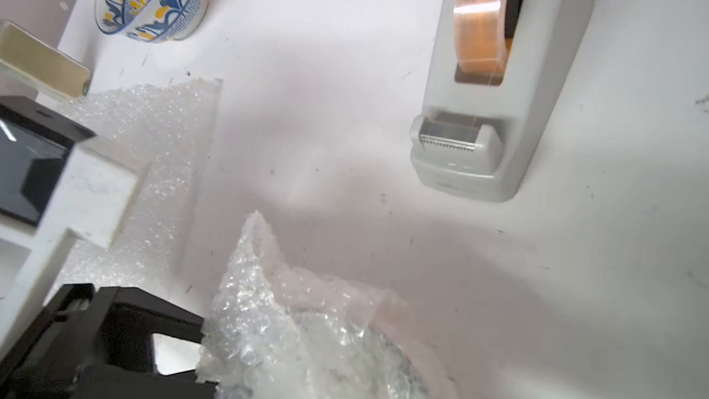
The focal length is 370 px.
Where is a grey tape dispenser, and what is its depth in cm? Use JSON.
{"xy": [485, 100], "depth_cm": 16.5}
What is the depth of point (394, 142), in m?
0.216
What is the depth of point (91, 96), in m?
0.415
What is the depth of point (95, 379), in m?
0.130
